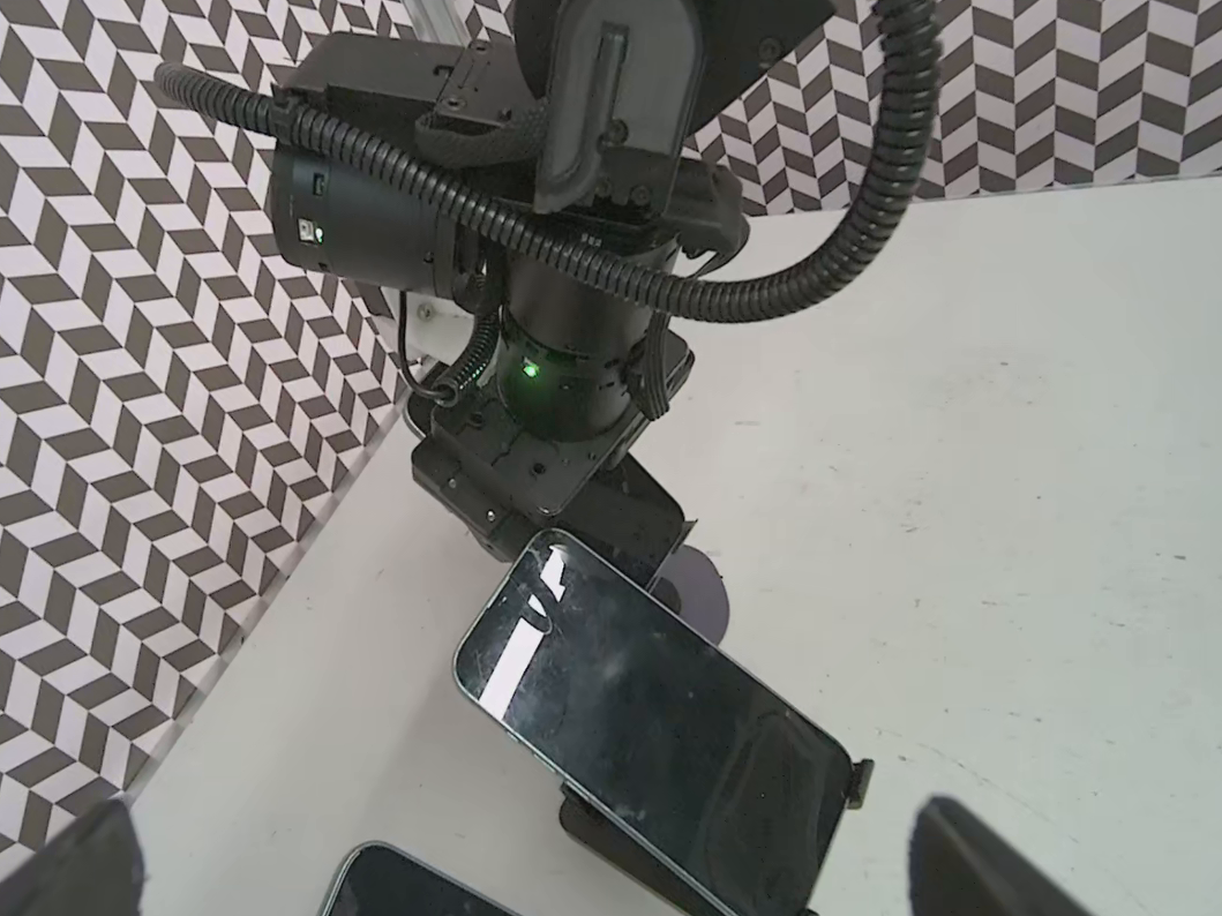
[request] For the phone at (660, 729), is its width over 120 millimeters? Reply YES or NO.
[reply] NO
